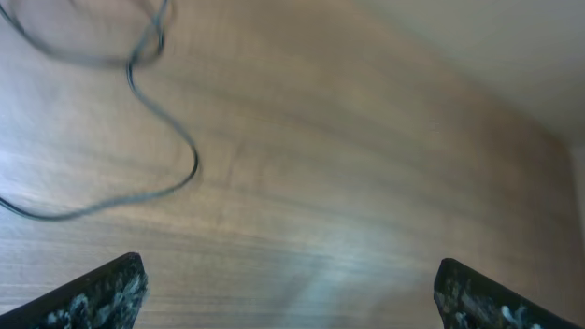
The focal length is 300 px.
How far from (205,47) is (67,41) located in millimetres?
125

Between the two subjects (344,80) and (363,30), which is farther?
(363,30)

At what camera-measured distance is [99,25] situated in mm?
284

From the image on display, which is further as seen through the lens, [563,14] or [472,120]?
[472,120]

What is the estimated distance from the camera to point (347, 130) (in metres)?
0.417

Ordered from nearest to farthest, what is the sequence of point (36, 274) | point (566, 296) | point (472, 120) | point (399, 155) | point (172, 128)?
point (36, 274) → point (172, 128) → point (399, 155) → point (472, 120) → point (566, 296)

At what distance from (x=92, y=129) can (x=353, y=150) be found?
0.985 ft

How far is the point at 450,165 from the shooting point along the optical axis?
0.523 m

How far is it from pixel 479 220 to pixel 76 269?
59.0 cm

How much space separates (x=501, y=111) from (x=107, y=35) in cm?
73.4

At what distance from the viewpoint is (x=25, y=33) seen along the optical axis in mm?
254

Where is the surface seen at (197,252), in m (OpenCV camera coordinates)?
(-0.091, 0.084, 0.289)

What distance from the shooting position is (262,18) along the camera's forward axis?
1.248 feet

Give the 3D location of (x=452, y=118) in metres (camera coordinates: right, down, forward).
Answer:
(0.296, -0.085, 0.554)

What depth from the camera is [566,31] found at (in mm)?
479

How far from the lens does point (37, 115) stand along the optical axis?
248 millimetres

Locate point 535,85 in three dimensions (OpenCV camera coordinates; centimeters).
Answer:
(49.6, -16.2, 61.1)

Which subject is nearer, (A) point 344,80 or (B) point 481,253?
(A) point 344,80

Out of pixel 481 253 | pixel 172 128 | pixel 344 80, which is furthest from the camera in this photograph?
pixel 481 253

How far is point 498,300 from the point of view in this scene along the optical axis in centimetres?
6.8

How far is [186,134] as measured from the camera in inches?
12.04

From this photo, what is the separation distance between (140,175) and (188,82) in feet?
0.353

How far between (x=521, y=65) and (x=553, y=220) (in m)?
0.378
